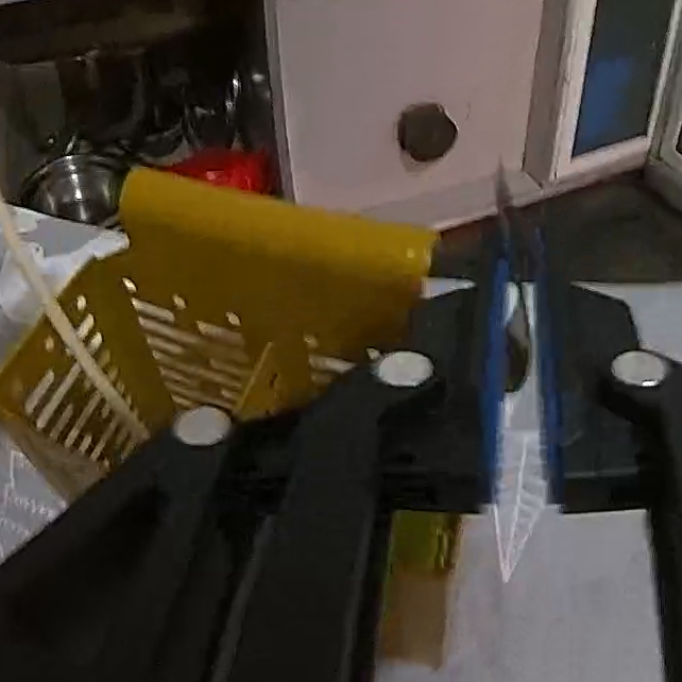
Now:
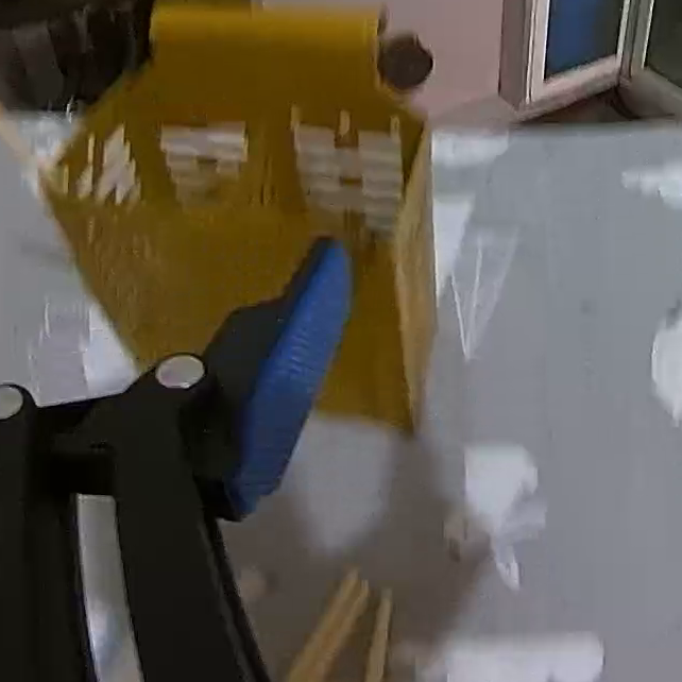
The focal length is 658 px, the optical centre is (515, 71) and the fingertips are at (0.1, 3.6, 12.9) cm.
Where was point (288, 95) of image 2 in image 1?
[305, 320]
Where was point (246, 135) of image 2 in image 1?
[246, 337]
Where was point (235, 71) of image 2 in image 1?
[236, 285]
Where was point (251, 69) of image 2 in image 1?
[257, 287]
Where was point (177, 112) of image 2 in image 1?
[164, 306]
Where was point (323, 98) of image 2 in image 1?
[352, 332]
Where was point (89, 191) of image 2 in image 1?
[44, 400]
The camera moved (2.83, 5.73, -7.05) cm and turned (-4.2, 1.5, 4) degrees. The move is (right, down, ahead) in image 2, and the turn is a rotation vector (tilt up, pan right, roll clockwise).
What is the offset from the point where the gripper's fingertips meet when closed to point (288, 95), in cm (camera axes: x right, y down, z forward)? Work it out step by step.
In image 1: (305, 320)
Lens distortion: too large to triangulate
Estimated depth ≈ 26.6 cm
Right of the camera ≈ -9.6 cm
Down from the camera ≈ 1.0 cm
From the fingertips = (right, down, depth) - fingertips = (-9.6, 1.0, 26.6) - (0.1, 3.6, 12.9) = (-9.7, -2.6, 13.7) cm
Between the fingers? no
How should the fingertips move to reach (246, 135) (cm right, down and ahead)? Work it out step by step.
In image 1: (246, 337)
Lens distortion: too large to triangulate
Estimated depth ≈ 27.9 cm
Right of the camera ≈ -12.1 cm
Down from the camera ≈ 2.9 cm
From the fingertips = (right, down, depth) - fingertips = (-12.1, 2.9, 27.9) - (0.1, 3.6, 12.9) = (-12.2, -0.7, 15.0) cm
Between the fingers? no
